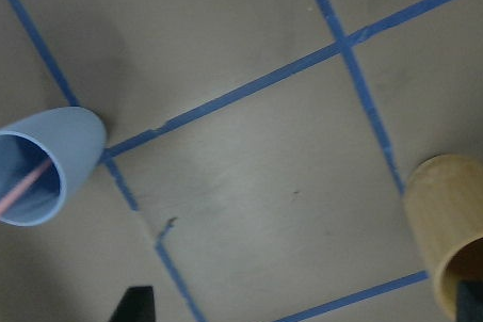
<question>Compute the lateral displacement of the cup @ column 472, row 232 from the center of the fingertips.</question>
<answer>13 centimetres to the right.</answer>
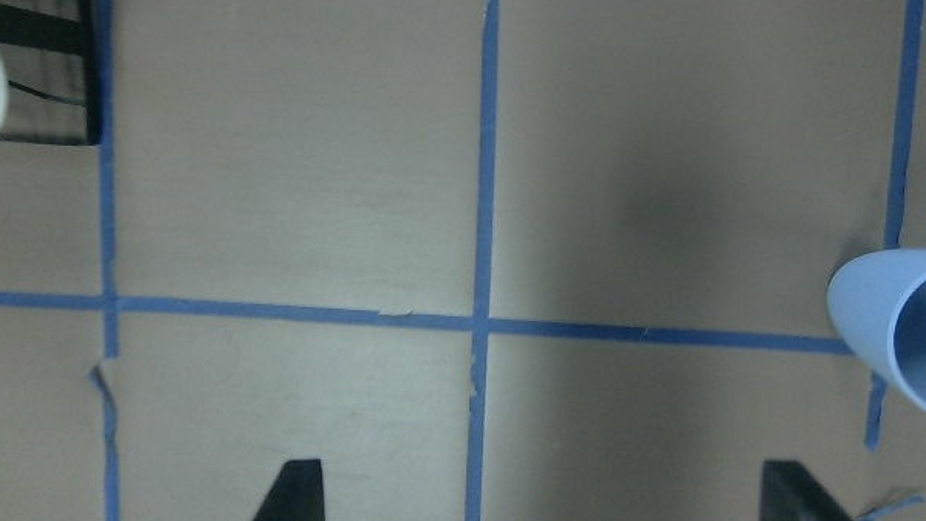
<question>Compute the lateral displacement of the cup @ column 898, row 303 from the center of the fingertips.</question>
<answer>18 centimetres to the right.</answer>
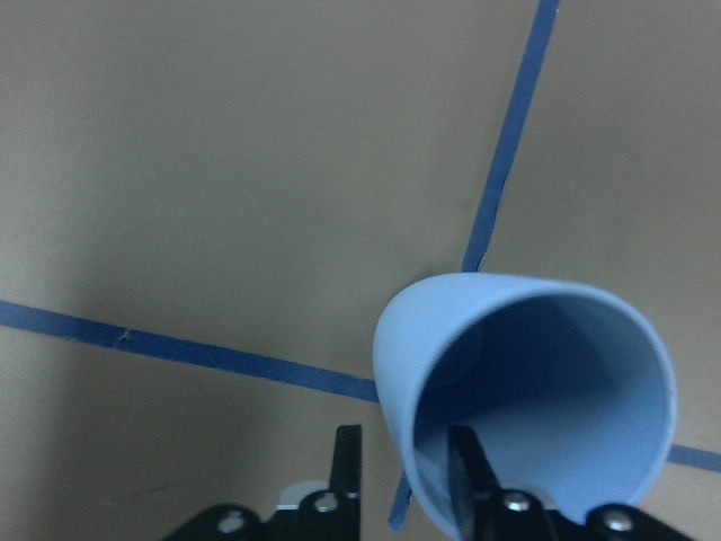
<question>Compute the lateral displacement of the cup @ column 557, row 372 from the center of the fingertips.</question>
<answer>6 centimetres to the right.</answer>
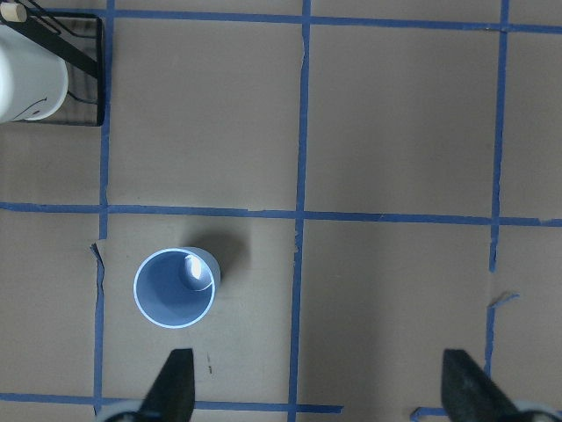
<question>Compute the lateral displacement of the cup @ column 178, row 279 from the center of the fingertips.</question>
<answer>14 centimetres to the left.</answer>
